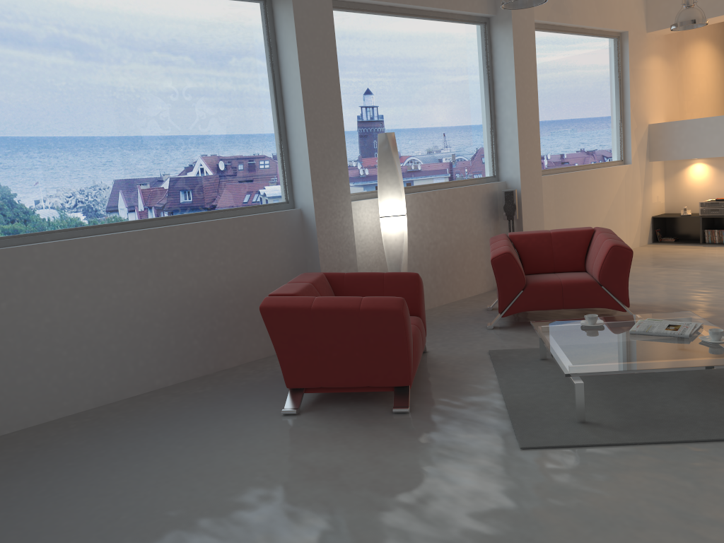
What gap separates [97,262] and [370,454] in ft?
7.91

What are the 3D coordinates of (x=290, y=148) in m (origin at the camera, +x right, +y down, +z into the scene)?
(-0.61, -1.05, 5.38)

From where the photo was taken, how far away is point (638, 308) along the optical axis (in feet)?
18.8

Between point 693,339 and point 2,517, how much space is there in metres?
3.88

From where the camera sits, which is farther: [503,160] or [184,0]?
[503,160]

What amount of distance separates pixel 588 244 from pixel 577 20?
3502mm

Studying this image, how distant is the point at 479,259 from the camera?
6930 mm

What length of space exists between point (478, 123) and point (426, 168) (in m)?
0.96

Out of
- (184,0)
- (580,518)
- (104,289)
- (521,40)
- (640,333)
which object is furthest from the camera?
(521,40)

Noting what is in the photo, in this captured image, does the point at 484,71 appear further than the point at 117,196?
Yes

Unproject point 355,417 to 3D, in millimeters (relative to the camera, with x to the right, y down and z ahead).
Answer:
(-37, 890, 3824)

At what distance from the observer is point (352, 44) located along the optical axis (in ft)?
19.1

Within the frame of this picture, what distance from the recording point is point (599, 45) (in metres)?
8.36

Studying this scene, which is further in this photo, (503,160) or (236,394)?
(503,160)

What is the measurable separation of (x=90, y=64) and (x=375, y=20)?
2.73 m

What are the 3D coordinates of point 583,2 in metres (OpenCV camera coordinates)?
(2.78, -3.37, 7.85)

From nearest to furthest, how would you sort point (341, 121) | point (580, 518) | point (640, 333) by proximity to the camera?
point (580, 518), point (640, 333), point (341, 121)

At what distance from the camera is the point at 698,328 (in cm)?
393

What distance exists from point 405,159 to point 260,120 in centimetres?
167

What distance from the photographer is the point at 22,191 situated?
4181 millimetres

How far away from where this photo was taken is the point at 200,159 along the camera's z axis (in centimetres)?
495

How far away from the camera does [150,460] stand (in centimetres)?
349

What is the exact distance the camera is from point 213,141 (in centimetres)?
501
